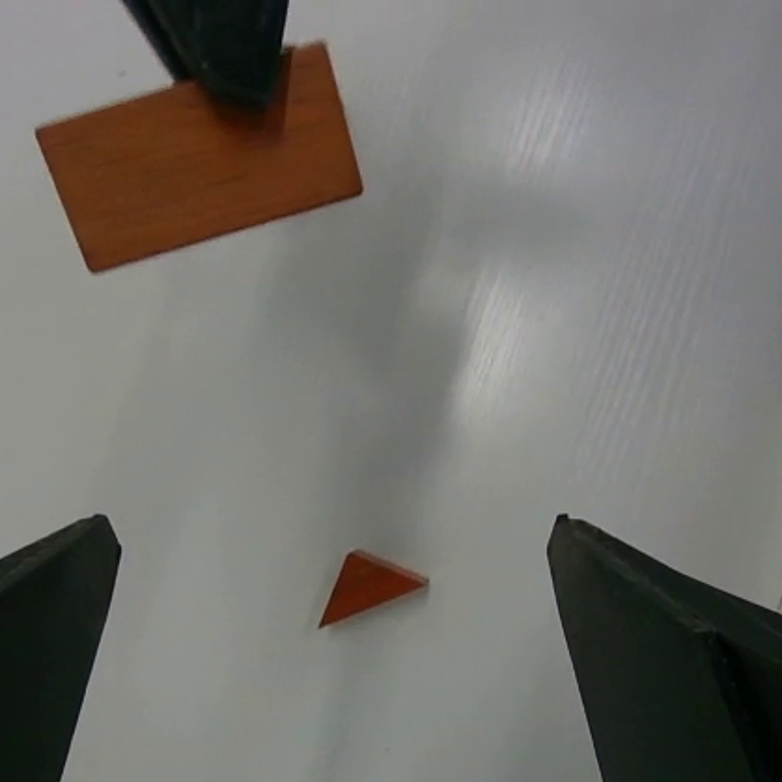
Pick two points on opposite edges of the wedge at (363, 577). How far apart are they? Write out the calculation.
Actual size ≈ 3.0 cm
Opposite edges: (353, 550), (375, 608)
Size in pixels = √((375 - 353)² + (608 - 550)²) = 62 px
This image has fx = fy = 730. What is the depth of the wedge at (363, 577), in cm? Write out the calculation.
Depth = focal length × actual size / size in pixels = 730 × 3.0 / 62 = 35.3 cm
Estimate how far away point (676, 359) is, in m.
0.371
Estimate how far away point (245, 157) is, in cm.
14.6
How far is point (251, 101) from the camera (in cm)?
13.8
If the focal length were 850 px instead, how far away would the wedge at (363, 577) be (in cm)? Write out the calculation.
Depth = focal length × actual size / size in pixels = 850 × 3.0 / 62 = 41.1 cm
